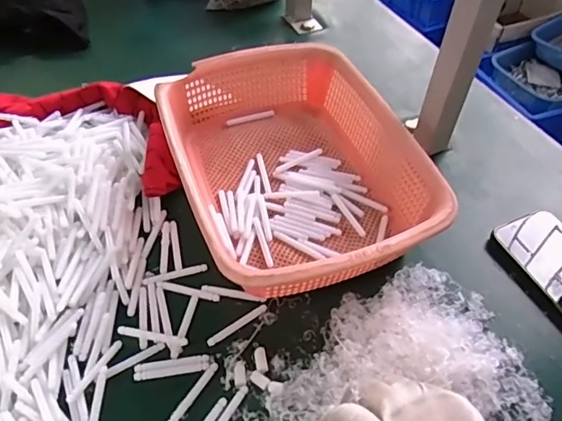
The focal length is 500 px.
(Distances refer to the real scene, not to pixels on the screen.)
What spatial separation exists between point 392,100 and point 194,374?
0.422m

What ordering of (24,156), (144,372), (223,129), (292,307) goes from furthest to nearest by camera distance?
(223,129), (24,156), (292,307), (144,372)

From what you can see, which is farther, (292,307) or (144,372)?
(292,307)

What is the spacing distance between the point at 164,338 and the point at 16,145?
27.5 cm

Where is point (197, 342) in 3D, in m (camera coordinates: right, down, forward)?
(-0.069, 0.109, 0.414)

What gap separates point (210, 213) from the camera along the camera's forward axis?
0.494 metres

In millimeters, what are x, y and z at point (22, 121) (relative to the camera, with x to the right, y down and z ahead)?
(-289, -100, 560)

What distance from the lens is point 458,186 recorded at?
0.538m

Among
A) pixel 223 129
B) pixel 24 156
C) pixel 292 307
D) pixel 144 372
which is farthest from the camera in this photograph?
pixel 223 129

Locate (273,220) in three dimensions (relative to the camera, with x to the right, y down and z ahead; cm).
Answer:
(-0.7, 1.0, 49.2)

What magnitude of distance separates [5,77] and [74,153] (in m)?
0.294

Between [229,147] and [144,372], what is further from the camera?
[229,147]

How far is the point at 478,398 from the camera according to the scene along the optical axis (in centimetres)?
37.8

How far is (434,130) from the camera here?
20.98 inches

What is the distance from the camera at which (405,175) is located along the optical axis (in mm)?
484

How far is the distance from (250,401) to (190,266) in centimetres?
13.8

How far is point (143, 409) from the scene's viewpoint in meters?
0.379

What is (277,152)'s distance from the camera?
0.559 metres

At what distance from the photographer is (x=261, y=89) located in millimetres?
583

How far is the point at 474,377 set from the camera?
1.264 feet

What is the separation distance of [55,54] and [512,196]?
2.009ft

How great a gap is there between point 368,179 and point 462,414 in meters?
0.289
